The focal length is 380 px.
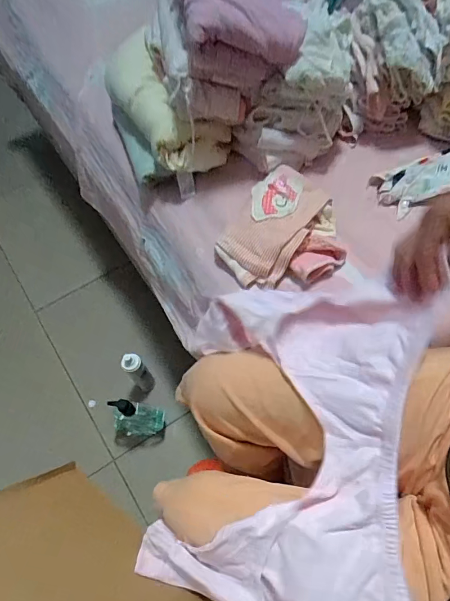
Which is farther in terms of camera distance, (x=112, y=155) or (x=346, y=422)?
(x=112, y=155)

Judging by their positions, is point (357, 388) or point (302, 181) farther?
point (302, 181)

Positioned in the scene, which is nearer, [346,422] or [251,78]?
[346,422]

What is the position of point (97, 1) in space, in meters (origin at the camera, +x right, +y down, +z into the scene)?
(-0.276, -0.633, 0.991)

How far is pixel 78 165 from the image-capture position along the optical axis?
3.022 feet

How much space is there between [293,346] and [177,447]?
0.574m

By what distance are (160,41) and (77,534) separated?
0.706 m

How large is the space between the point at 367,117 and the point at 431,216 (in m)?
0.387

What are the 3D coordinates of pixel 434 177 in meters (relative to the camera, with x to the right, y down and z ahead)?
(0.320, -0.176, 0.600)

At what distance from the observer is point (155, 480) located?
0.813 m

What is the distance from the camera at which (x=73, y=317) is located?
4.051 ft

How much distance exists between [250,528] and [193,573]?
83 millimetres

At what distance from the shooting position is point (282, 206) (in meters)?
0.588

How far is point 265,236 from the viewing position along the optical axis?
56.6 centimetres

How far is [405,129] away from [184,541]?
0.739m

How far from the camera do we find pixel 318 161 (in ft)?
2.171

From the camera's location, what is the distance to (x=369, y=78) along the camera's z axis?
63.8 centimetres

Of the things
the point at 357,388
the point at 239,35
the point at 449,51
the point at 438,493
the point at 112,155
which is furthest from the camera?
the point at 112,155

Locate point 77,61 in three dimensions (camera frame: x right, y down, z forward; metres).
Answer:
(-0.314, -0.493, 0.948)

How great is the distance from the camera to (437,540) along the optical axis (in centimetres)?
29.5

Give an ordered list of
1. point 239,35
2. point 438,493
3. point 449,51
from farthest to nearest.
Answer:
point 449,51
point 239,35
point 438,493

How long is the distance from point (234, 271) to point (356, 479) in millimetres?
345

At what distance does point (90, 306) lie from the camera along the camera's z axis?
1.237 m
